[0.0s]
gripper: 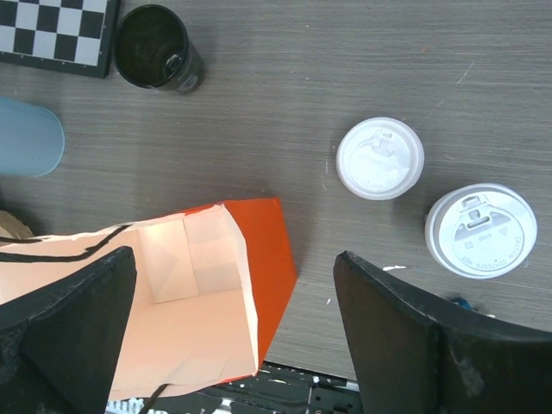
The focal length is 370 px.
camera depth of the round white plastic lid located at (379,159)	43.7 cm
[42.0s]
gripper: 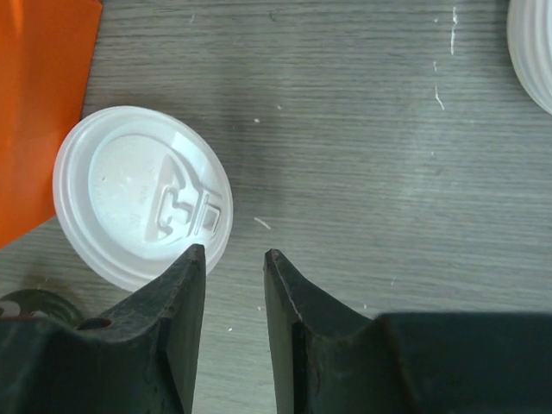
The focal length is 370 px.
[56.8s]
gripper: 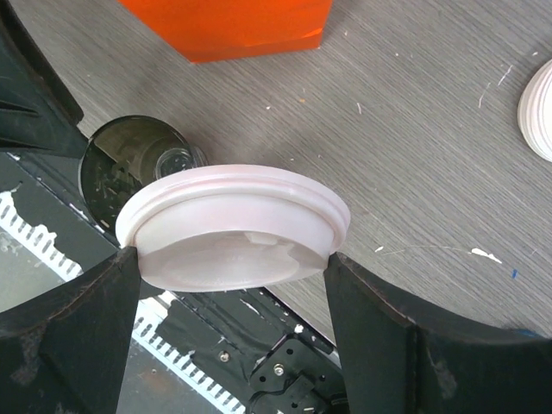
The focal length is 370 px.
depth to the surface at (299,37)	28.5 cm
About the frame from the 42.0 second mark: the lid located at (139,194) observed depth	18.0 cm
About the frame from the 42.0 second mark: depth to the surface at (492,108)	16.3 cm
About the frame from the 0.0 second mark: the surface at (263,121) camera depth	48.4 cm
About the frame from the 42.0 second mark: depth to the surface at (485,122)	16.5 cm
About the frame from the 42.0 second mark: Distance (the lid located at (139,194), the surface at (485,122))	15.9 cm
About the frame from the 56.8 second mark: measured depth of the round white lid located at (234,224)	11.7 cm
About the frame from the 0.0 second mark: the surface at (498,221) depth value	35.4 cm
